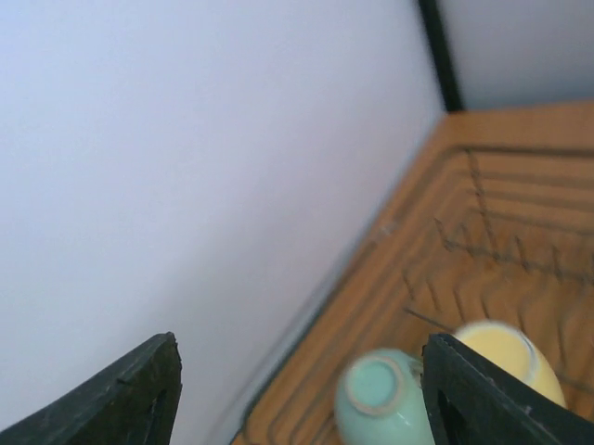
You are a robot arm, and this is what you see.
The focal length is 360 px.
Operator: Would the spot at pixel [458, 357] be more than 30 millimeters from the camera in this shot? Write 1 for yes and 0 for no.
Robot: 1
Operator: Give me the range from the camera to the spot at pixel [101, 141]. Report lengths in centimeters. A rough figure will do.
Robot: It's roughly 31 centimeters from the lens.
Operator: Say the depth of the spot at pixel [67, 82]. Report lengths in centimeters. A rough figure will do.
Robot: Close to 28 centimeters.
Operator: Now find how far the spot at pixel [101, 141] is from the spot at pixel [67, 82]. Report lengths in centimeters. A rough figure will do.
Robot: My estimate is 5 centimeters.
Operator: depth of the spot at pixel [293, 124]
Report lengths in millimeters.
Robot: Approximately 454 millimeters.
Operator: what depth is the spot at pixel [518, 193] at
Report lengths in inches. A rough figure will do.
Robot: Roughly 20 inches from the viewpoint.
